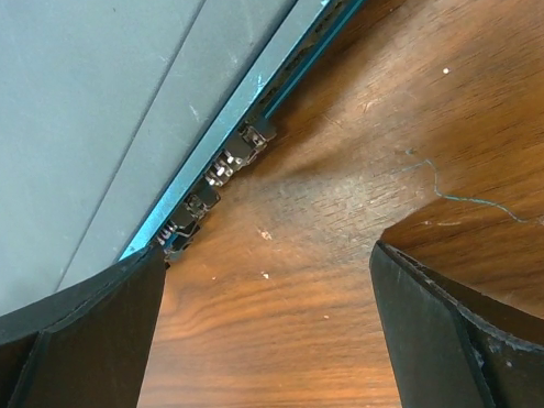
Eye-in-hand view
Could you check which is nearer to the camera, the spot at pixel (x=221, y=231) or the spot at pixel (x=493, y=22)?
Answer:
The spot at pixel (x=493, y=22).
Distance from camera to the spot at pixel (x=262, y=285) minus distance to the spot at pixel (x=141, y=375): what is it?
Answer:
Around 6.6 cm.
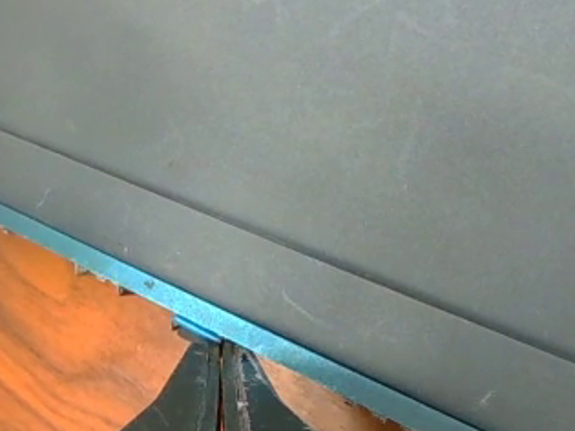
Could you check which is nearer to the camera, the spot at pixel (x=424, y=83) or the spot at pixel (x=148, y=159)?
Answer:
The spot at pixel (x=424, y=83).
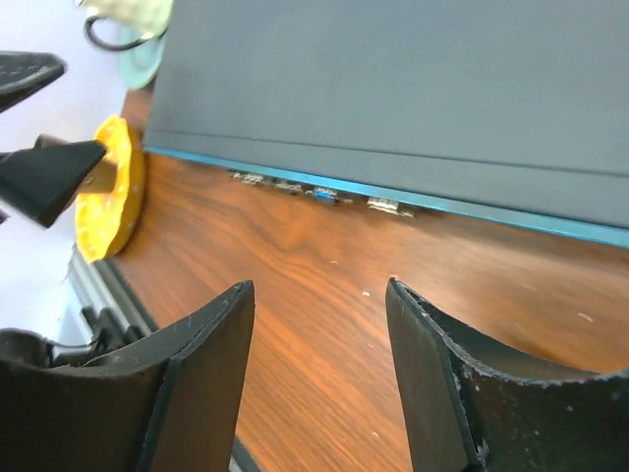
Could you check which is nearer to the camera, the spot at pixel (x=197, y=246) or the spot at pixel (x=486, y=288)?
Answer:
The spot at pixel (x=486, y=288).
